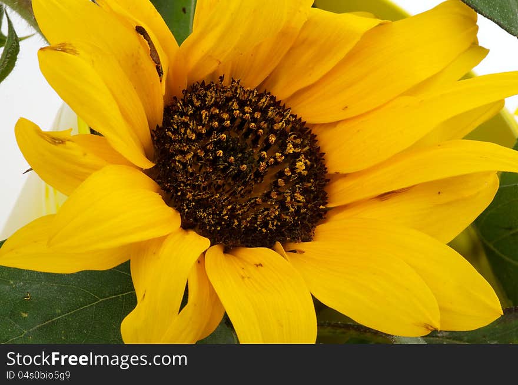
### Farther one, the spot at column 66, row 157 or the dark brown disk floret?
the dark brown disk floret

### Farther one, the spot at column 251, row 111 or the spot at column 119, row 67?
the spot at column 251, row 111

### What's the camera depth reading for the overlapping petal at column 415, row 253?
30.1 centimetres

